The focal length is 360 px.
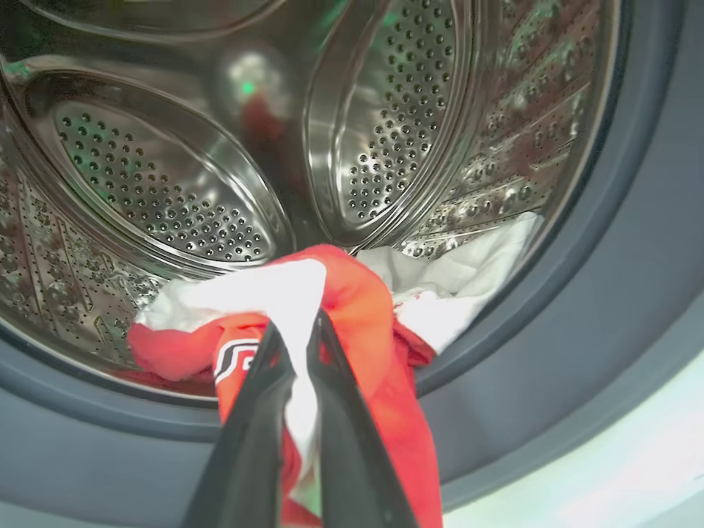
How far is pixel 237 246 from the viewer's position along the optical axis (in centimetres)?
45.4

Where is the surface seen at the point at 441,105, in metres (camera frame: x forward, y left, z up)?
(0.437, -0.102, 0.183)

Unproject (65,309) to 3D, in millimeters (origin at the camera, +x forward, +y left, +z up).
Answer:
(299, 264, -41)

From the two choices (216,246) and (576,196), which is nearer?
(576,196)

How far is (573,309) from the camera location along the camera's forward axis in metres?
0.171

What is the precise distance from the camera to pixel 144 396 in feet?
0.627

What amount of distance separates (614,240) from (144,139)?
0.418 meters

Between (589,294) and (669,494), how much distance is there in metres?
0.119

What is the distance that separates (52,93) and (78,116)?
30 mm

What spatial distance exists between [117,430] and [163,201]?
31.4cm

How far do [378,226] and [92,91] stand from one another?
35.5 cm

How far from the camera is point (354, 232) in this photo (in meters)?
0.476

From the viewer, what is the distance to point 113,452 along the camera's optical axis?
0.502 feet

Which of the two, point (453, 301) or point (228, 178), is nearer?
point (453, 301)

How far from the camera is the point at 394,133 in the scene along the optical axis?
17.35 inches

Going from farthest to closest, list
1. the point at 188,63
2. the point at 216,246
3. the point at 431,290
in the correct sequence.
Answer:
the point at 216,246 → the point at 188,63 → the point at 431,290

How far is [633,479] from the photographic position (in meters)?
0.187

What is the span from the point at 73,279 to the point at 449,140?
445 mm

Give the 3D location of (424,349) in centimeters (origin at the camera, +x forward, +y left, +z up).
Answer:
(19.0, -3.7, -4.5)

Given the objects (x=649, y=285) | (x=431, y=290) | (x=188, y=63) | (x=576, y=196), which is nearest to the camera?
(x=649, y=285)

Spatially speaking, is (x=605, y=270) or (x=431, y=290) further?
(x=431, y=290)

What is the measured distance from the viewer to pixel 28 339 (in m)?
0.161

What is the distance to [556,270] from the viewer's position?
7.25 inches
